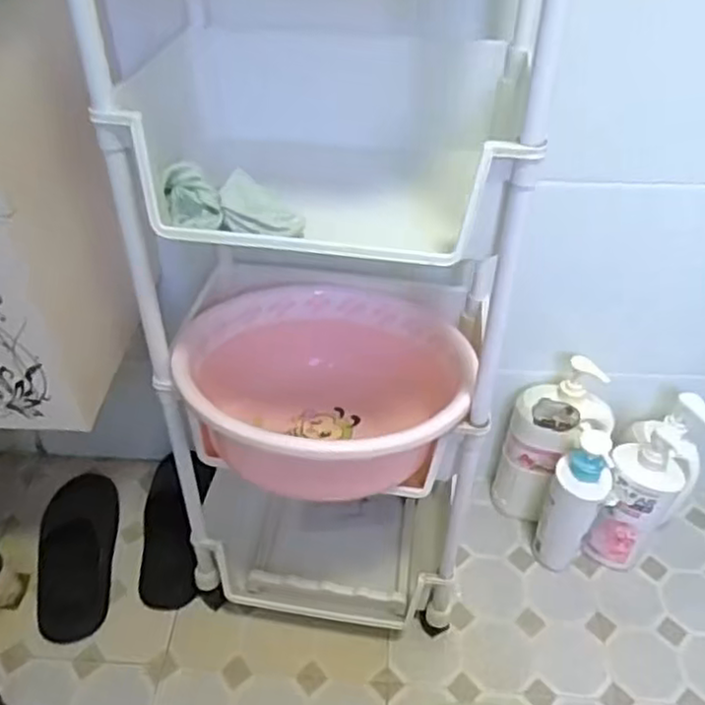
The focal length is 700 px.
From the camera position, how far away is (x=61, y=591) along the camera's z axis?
0.965 meters

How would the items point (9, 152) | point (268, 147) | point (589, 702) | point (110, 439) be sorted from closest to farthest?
point (9, 152)
point (268, 147)
point (589, 702)
point (110, 439)

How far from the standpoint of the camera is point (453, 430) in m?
0.663

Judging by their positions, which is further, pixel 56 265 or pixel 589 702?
pixel 589 702

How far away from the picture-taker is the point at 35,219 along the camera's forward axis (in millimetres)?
577

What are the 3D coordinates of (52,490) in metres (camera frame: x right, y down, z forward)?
(-0.475, 0.219, 1.105)

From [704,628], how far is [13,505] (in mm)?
1026

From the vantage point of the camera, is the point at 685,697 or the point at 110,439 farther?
the point at 110,439

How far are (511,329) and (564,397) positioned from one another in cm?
19.3

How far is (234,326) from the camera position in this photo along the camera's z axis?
2.606 feet

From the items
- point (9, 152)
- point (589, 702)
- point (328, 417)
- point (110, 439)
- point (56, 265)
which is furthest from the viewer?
point (110, 439)

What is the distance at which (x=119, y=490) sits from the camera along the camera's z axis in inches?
43.75

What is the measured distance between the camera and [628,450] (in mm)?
938

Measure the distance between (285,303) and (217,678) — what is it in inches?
19.63

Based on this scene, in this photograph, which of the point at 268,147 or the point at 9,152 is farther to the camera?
the point at 268,147

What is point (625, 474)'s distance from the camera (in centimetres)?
93.1

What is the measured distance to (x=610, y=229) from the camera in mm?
1010

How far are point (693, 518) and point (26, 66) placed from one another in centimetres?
108.0

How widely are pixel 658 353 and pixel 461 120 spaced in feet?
1.846

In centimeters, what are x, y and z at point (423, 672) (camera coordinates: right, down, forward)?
(9.4, 41.9, 91.4)

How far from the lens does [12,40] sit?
510 mm

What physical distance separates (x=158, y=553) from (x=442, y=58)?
29.83 inches

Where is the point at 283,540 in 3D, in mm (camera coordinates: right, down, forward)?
(-101, 273, 1013)
